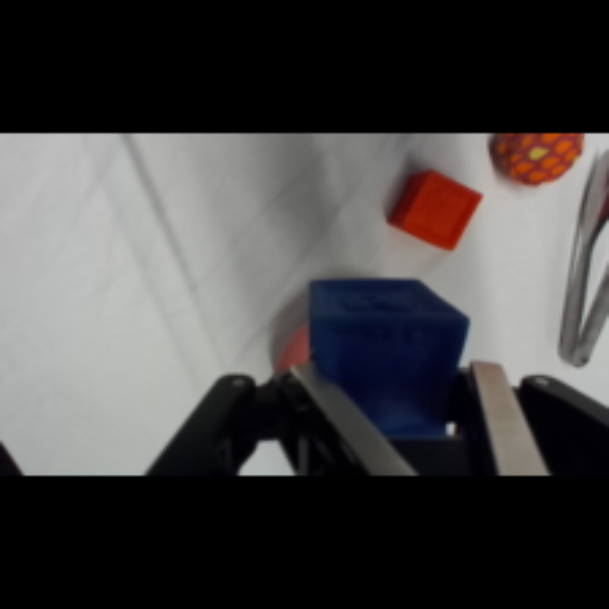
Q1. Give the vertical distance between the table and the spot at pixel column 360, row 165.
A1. roughly 0.0 cm

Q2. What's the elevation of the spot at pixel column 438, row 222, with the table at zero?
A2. roughly 4.8 cm

